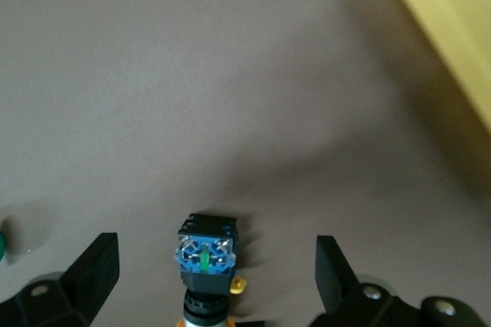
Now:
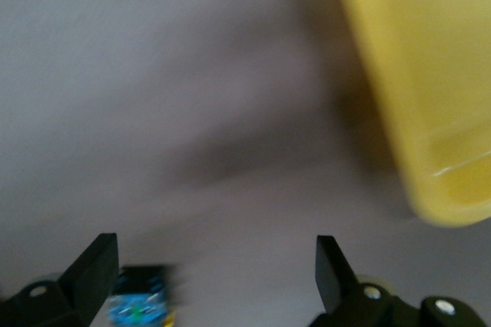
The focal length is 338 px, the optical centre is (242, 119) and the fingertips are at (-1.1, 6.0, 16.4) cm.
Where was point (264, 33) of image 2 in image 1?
[333, 65]
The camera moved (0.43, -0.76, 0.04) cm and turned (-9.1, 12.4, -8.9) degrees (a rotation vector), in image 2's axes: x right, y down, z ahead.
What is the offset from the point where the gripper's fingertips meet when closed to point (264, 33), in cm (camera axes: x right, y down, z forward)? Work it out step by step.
In image 1: (333, 65)
Lens distortion: small
With the camera's turn undone = (333, 65) rotated by (9.1, -12.4, 8.9) degrees = (271, 20)
Disparity in y = 20 - 33 = -13 px
Pixels from centre = 20 - 119 = -99 px
Depth = (focal length × move down - pixels from centre × move ahead) / disparity = (338 × (-0.76) - (-99) × 0.04) / (-13) = (-256.88 - (-3.96)) / (-13) = -252.92 / (-13) = 19.5 cm
Right of the camera = (x - centre x) × depth / focal length = (264 - 242) × 19.5 / 338 = 1.3 cm
Down from the camera = (y - centre y) × depth / focal length = (33 - 119) × 19.5 / 338 = -5.0 cm
From the fingertips = (right, down, depth) - fingertips = (1.3, -5.0, 19.5) - (-1.1, 6.0, 16.4) = (2.4, -11.0, 3.1) cm
Would closing now pinch that exact spot? no
